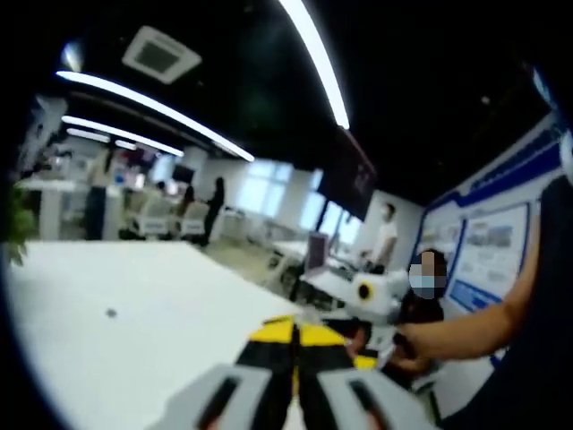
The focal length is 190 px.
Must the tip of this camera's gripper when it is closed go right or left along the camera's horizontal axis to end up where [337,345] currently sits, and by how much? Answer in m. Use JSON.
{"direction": "right", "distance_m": 0.022}

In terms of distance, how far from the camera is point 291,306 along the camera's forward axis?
788 mm

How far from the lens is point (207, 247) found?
3.335 m

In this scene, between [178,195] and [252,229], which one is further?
[252,229]

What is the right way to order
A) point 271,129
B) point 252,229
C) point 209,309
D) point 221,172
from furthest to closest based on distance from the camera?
1. point 221,172
2. point 252,229
3. point 271,129
4. point 209,309

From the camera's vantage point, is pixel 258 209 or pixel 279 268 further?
pixel 258 209

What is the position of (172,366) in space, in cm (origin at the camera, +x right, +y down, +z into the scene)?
(-27.5, 29.4, 26.5)

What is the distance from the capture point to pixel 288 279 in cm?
240.4

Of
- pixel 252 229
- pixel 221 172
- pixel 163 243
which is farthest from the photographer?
pixel 221 172

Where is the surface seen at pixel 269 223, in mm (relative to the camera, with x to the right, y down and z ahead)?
(-653, -236, 4413)

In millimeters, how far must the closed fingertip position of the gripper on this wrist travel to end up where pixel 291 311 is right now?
680

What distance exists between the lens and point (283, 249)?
7.179 feet

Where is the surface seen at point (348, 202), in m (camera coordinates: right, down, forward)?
(0.271, -0.159, 0.944)

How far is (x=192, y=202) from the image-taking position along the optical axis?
2620 millimetres

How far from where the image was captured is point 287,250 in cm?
215.2

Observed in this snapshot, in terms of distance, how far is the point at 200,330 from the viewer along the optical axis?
43.7 cm

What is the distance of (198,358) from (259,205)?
14.834ft

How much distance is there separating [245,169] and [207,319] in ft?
16.438

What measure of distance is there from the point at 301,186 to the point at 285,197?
47.4 cm

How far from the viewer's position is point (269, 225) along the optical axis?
4405mm

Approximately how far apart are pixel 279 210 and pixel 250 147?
203.4 cm

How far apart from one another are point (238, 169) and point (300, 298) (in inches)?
164.58

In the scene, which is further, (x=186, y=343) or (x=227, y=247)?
(x=227, y=247)

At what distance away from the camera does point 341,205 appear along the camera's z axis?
89.8 centimetres

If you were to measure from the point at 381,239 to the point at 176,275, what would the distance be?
7.190 feet

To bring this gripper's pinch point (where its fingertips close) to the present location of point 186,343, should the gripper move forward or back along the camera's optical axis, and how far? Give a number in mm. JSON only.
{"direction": "forward", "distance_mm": 236}

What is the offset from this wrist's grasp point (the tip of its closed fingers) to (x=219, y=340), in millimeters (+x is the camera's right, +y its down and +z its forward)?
(-211, 247, 304)
